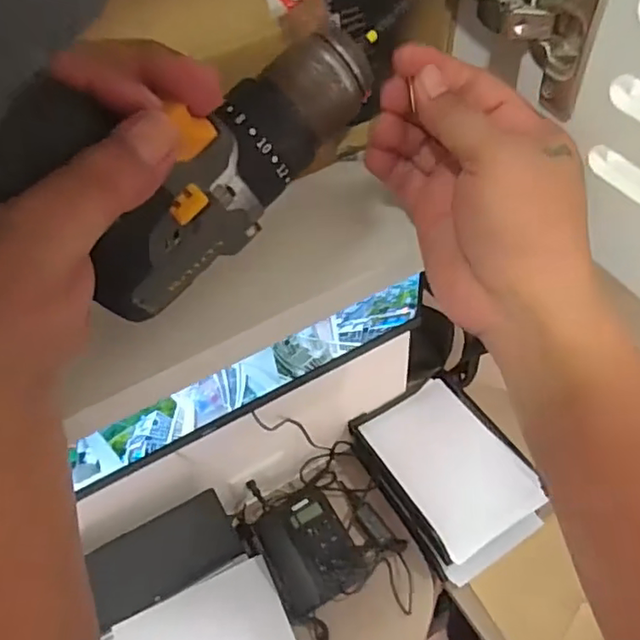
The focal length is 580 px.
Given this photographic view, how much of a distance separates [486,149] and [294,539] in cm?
97.8

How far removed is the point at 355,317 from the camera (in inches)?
31.59

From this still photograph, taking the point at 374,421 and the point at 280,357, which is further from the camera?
the point at 374,421

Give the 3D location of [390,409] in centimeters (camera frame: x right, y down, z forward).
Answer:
(14.7, 18.6, 120.9)

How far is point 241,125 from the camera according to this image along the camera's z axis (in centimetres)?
24.3

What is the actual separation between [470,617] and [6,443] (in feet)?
3.567

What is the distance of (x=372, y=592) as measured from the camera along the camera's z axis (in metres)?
1.062

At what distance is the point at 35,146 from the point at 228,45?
153mm

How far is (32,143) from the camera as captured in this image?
0.542 feet

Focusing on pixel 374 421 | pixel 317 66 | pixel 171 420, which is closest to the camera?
pixel 317 66

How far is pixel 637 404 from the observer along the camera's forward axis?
0.246m

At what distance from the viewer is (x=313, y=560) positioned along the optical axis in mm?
1081

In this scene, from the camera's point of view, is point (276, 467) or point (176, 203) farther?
point (276, 467)

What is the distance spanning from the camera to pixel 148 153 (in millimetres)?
181

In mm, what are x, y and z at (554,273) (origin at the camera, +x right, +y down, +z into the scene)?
(101, -20, 249)

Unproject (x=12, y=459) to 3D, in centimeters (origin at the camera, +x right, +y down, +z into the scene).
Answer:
(-11.6, 5.3, 21.9)

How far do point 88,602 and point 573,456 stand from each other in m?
0.240

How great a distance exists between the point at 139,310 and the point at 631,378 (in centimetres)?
21.2

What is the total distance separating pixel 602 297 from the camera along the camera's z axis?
24.9cm

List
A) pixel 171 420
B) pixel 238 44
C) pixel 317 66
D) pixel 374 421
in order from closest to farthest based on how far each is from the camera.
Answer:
pixel 317 66 < pixel 238 44 < pixel 171 420 < pixel 374 421

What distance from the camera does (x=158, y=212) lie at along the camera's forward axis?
0.231m

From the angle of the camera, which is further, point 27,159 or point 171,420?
point 171,420
